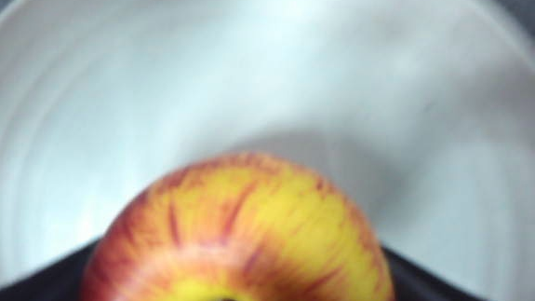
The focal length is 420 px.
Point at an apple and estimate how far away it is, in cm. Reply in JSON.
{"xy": [237, 268], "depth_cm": 7.5}
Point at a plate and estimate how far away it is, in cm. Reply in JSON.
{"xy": [220, 63], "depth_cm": 14.0}
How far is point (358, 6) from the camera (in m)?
0.14
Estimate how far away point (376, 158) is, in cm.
13.9
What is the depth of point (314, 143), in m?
0.14
